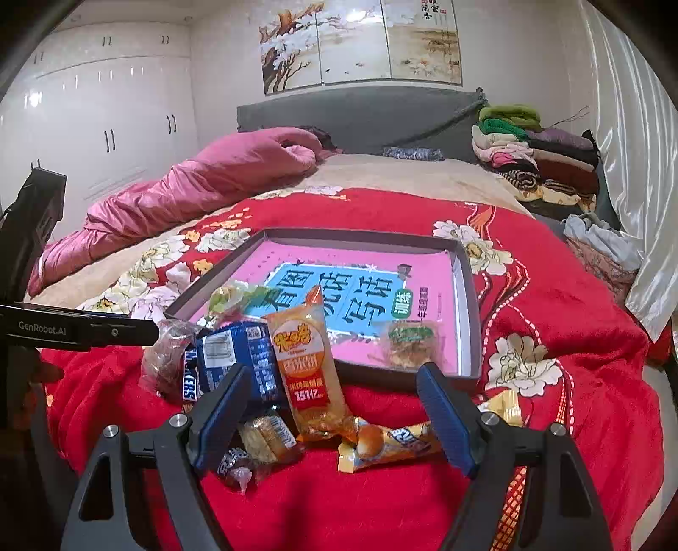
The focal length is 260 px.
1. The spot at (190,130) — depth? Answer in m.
About 2.097 m from the camera.
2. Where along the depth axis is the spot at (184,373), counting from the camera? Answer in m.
Somewhere near 0.188 m.
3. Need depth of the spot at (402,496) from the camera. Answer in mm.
The spot at (402,496) sits about 117 mm away.
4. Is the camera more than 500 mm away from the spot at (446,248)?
No.
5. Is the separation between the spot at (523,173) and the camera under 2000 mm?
Yes.
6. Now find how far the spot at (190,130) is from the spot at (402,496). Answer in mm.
The distance is about 3232 mm.
